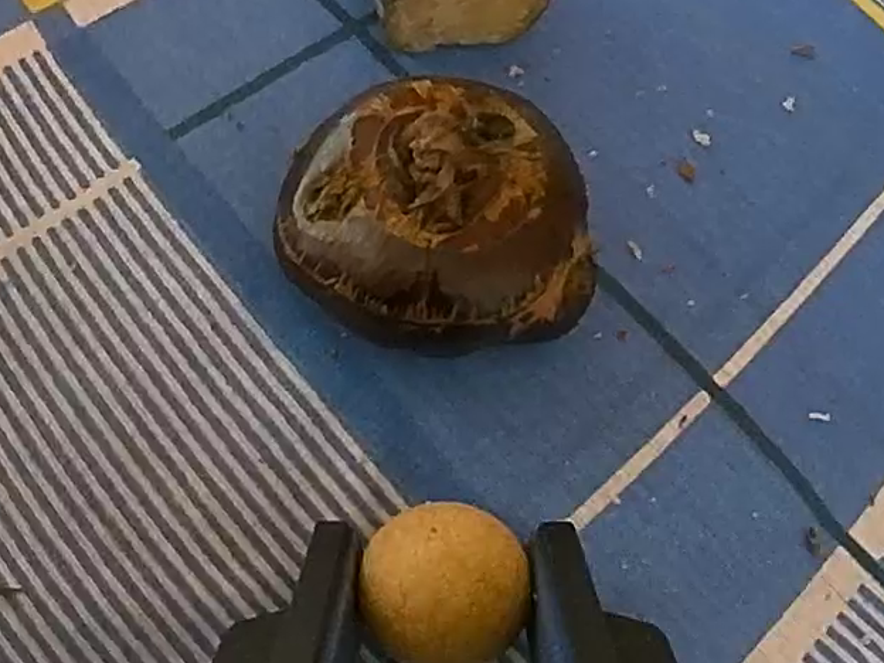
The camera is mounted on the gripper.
the dark brown fruit @ [432, 211] width across = 5 centimeters.
the small round tan fruit @ [441, 575] distance from viewpoint = 10 centimeters.
the dark brown fruit @ [432, 211] depth from viewpoint = 12 centimeters.
